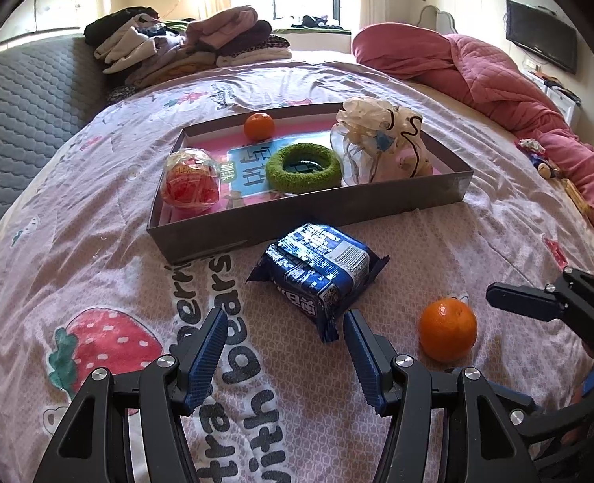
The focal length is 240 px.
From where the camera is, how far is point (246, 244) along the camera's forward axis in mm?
179

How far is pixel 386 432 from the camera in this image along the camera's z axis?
0.294 ft

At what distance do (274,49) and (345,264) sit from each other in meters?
1.282

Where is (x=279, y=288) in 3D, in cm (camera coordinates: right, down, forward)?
(-1.0, 2.8, 14.2)

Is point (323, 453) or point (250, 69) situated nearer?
point (323, 453)

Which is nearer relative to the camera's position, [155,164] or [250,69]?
[155,164]

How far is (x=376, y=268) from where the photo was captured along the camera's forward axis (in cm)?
14.5

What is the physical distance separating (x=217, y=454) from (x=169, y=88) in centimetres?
91.8

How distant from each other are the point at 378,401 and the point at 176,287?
0.142m

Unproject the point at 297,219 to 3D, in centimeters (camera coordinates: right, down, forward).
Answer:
(0.0, -1.6, 17.7)

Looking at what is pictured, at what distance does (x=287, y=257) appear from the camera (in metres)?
0.136

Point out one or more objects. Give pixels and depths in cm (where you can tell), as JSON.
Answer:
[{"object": "blue snack packet", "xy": [318, 270], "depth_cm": 12.6}, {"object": "pink quilt", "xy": [489, 75]}, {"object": "cream drawstring bag", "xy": [382, 142], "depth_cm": 18.4}, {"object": "green ring", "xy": [304, 168]}, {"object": "grey tray", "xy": [276, 233]}, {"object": "loose orange", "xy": [447, 330], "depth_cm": 10.6}]

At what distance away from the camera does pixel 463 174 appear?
0.628ft

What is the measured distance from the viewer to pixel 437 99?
0.533m

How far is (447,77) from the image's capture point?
0.562 metres

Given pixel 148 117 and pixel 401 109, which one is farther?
pixel 148 117

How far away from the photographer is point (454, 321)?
0.352 ft

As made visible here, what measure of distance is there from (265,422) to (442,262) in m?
0.159
